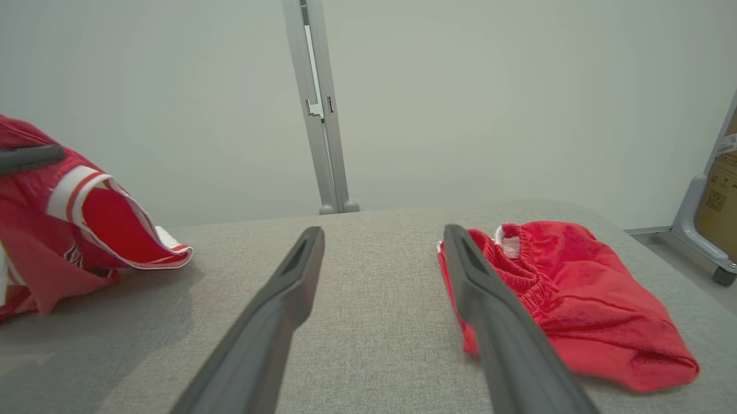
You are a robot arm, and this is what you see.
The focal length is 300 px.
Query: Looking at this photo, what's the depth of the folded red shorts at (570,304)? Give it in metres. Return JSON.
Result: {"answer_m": 0.207}
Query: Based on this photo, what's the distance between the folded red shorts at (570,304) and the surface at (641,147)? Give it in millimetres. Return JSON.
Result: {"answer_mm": 726}
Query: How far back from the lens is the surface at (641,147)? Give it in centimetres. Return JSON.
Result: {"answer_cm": 68.7}
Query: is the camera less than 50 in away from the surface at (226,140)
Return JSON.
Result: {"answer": true}
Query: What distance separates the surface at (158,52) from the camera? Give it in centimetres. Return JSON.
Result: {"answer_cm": 56.1}
